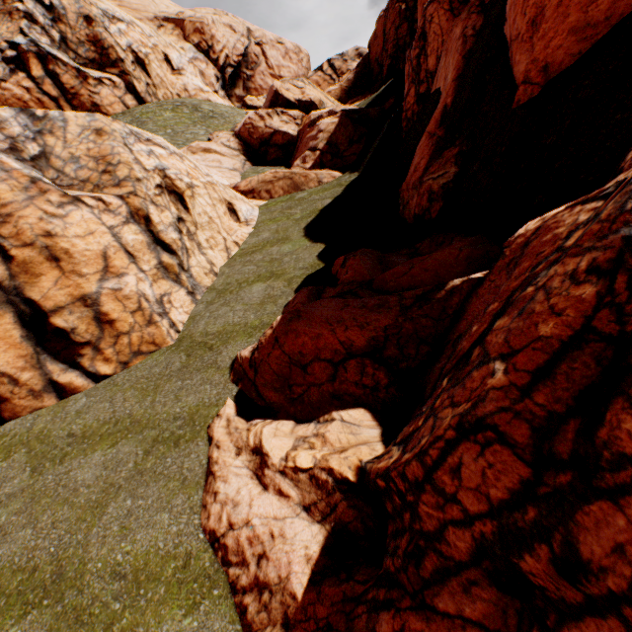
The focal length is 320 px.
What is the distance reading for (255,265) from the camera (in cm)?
1334

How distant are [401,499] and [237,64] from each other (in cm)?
8132

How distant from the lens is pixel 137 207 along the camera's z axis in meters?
11.0

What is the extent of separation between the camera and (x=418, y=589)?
3174 mm

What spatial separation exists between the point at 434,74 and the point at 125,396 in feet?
53.2

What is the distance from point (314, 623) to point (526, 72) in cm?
1101

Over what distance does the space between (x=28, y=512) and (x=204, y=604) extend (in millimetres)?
4803

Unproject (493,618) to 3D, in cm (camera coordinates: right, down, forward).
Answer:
(151, 257, 269)

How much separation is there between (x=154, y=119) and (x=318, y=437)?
4572cm

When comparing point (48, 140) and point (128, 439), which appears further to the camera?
point (48, 140)

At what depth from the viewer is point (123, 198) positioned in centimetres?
1073

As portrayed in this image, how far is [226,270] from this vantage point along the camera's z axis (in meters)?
13.6

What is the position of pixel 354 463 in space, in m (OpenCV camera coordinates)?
(0.62, 2.41, 5.17)

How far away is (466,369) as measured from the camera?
3.80 m

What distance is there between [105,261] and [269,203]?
11741 mm

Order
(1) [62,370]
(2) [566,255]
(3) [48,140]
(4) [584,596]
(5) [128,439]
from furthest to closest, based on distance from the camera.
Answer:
1. (3) [48,140]
2. (1) [62,370]
3. (5) [128,439]
4. (2) [566,255]
5. (4) [584,596]

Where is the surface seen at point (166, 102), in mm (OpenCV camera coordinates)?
(-20979, -29980, 44312)

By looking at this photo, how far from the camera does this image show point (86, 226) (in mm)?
9844

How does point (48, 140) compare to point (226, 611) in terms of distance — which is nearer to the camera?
point (226, 611)

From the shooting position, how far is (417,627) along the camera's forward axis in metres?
3.05

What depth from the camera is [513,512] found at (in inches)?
102

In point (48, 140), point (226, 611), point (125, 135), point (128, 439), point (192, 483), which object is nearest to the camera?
point (226, 611)

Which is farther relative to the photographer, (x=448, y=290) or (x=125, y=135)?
(x=125, y=135)
